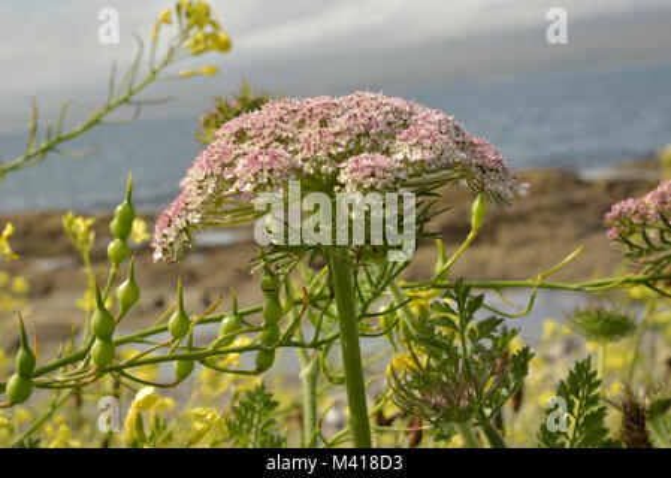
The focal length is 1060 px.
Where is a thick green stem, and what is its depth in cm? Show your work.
Pixel: (350, 347)
Edge pixels: (338, 250), (363, 447)
Span in the image = √((363 − 338)² + (447 − 250)²) = 199 px
Actual span ≈ 4.7 cm
Distance from the camera = focal length × actual span ÷ span in the image = 1060 × 4.7 ÷ 199 = 25.0 cm
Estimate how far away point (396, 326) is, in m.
0.301
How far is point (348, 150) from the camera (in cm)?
24.7
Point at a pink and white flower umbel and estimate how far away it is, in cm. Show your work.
Pixel: (326, 159)
Edge pixels: (183, 182), (484, 141)
Span in the image = √((484 − 183)² + (182 − 141)²) = 304 px
Actual span ≈ 7.1 cm
Distance from the camera = focal length × actual span ÷ span in the image = 1060 × 7.1 ÷ 304 = 24.8 cm
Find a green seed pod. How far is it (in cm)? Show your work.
Pixel: (124, 214)
Edge pixels: (118, 238), (130, 174)
Span in the image = √((130 − 118)² + (238 − 174)²) = 65 px
Actual span ≈ 1.5 cm
Distance from the camera = focal length × actual span ÷ span in the image = 1060 × 1.5 ÷ 65 = 24.5 cm
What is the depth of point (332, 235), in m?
0.241
